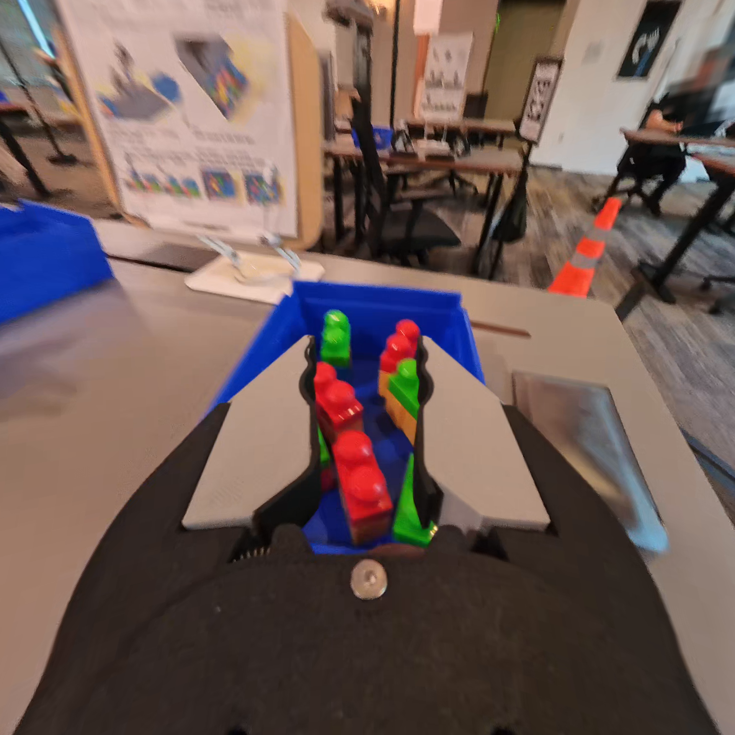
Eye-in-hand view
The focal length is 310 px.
<question>Tell me how far into the scene the blue bin seen at column 378, row 290 sits, measured from the camera. Round it. Answer in a sentence.</question>
<answer>The depth is 0.4 m.</answer>
<question>What's the distance from my viewpoint to the spot at pixel column 392, row 218? Round it. Tell me briefly.</question>
<answer>Estimated at 1.7 m.</answer>
<question>Seen from the camera, which is farther off, the silver pouch seen at column 588, row 445 or the poster stand seen at column 199, row 119? Answer in a sentence.</question>
<answer>The poster stand, it's more distant.</answer>
<question>Is it the spot at pixel column 43, row 147 or the spot at pixel column 239, row 249 that's farther from the camera? Answer in a sentence.</question>
<answer>It's the spot at pixel column 43, row 147.</answer>
<question>the depth at the spot at pixel column 325, row 188? Round it. Tell me briefly.</question>
<answer>Approximately 3.6 m.</answer>
<question>Camera-to-spot at pixel column 616, row 241 range? Round it. Tell me briefly.</question>
<answer>Approximately 3.0 m.</answer>
<question>If you stretched a string from the silver pouch seen at column 588, row 445 straight to the blue bin seen at column 378, row 290, how long would it be? Round it. Tell me briefly.</question>
<answer>About 0.3 m, straight-line.</answer>
<question>Find the depth of the spot at pixel column 13, row 24. Round it. Answer in a sentence.</question>
<answer>The depth is 4.3 m.</answer>
